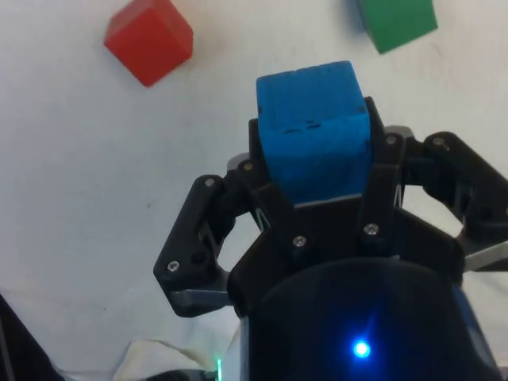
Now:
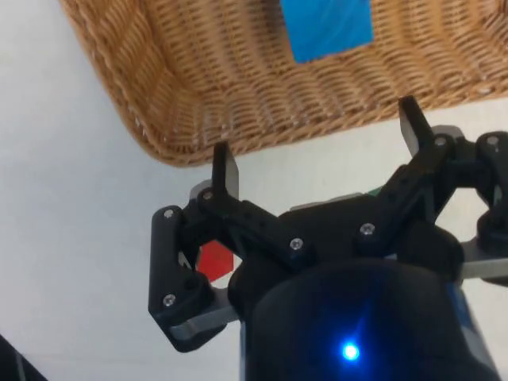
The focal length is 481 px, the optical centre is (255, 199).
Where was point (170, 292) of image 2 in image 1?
moved
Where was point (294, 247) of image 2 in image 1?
moved
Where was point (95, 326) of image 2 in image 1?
[28, 169]
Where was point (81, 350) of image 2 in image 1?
[10, 206]
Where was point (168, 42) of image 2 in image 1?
out of view
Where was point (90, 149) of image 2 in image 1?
out of view
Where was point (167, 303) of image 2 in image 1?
moved
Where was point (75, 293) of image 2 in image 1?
[3, 112]
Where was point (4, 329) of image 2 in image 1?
out of view
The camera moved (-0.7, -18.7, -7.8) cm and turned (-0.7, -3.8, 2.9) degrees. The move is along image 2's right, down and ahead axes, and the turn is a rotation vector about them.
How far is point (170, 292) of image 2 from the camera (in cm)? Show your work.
In image 1: it moved, so can't triangulate
Estimated depth: about 15.0 cm
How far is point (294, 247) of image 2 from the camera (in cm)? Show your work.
In image 1: it moved, so can't triangulate
Estimated depth: about 13.7 cm
